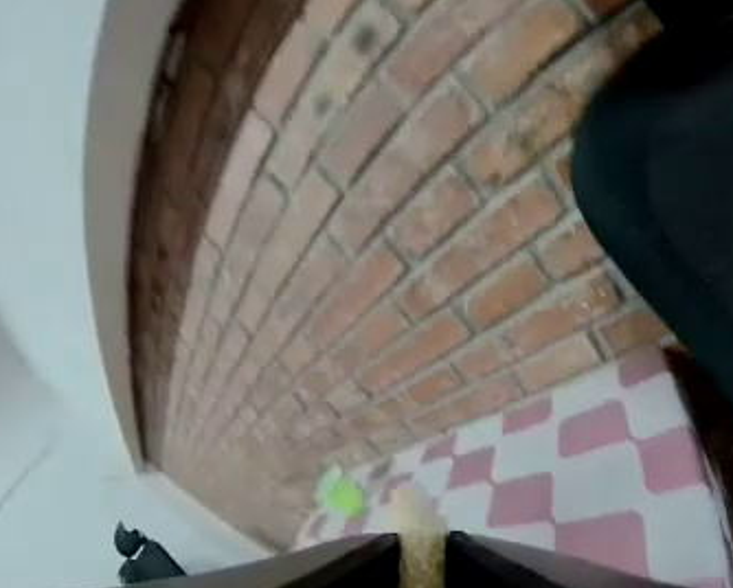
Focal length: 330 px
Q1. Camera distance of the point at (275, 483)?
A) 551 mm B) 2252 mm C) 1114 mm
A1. C)

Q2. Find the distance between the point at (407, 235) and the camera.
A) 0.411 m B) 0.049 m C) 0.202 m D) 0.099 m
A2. A)

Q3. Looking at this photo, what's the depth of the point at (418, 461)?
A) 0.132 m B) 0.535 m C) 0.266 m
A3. B)

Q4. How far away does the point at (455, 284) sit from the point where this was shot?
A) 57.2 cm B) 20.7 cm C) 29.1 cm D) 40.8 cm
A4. D)

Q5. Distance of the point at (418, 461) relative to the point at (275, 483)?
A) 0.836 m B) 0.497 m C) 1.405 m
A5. A)

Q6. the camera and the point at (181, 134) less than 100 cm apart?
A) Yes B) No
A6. A)

